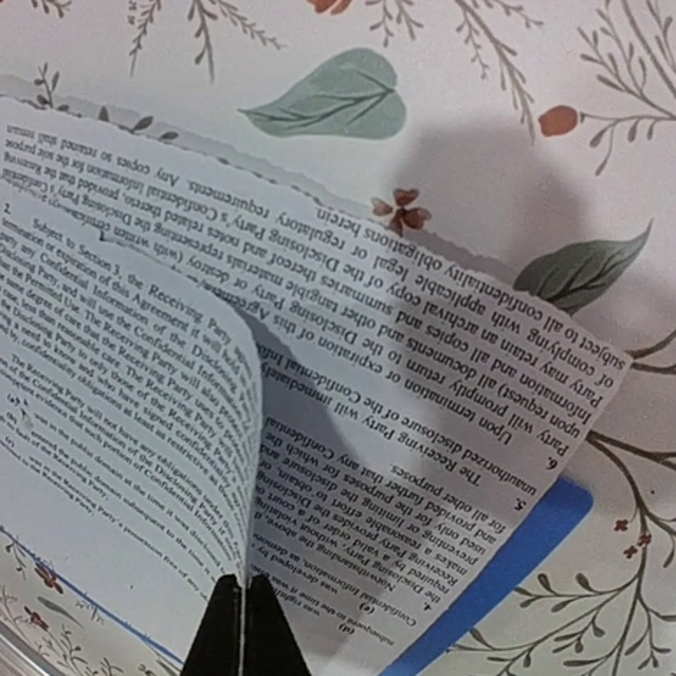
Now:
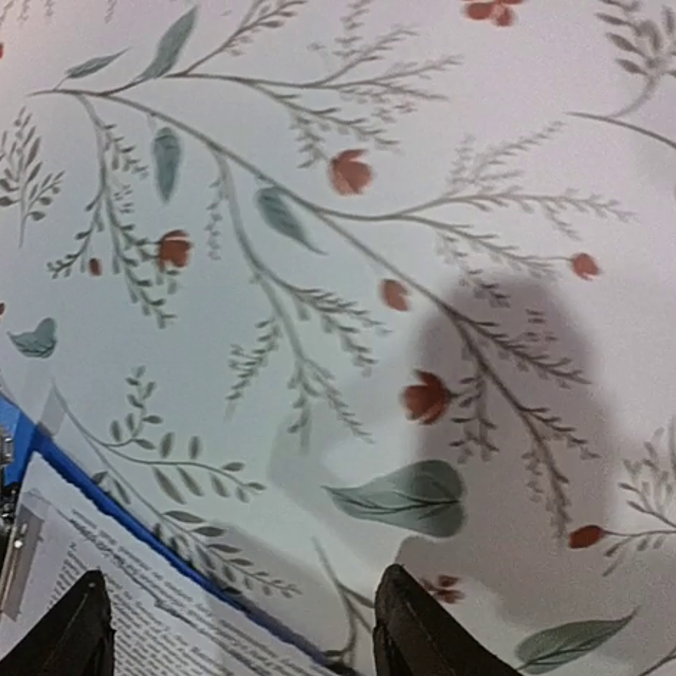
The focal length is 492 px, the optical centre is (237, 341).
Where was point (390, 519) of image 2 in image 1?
[320, 129]
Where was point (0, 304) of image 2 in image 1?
out of view
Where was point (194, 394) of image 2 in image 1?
[98, 65]
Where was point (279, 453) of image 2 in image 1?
[188, 90]
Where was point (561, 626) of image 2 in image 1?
[562, 249]
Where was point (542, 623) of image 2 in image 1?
[538, 246]
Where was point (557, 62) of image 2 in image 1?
out of view
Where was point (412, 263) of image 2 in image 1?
out of view
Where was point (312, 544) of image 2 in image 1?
[240, 184]
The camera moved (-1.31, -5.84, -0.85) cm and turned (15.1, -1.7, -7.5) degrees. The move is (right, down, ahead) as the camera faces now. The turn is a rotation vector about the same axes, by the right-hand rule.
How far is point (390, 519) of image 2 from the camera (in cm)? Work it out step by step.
Match in image 1: (320, 129)
Lens distortion: too large to triangulate
Estimated depth ~ 11.0 cm
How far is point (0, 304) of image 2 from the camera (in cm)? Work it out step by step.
Match in image 1: out of view, so can't triangulate
Estimated depth ~ 17.5 cm
